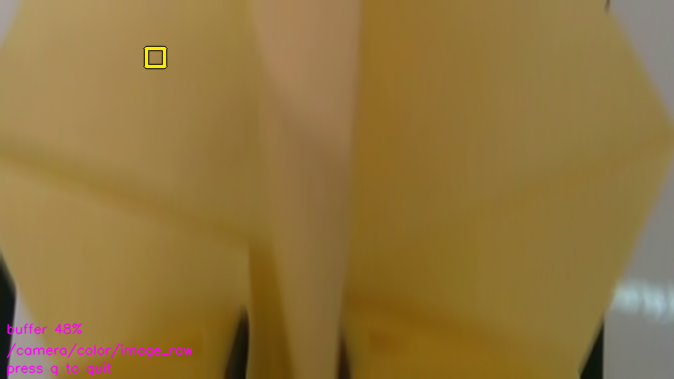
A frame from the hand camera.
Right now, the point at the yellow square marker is 2.0 inches from the gripper tips.
